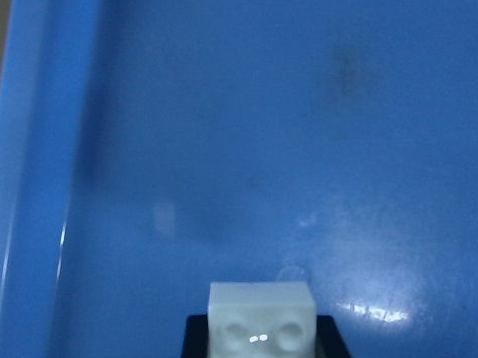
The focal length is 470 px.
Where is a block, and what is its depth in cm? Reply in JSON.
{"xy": [262, 321], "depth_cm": 14.2}
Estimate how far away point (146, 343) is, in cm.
21.3
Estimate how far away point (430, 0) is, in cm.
19.3
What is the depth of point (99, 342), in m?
0.213
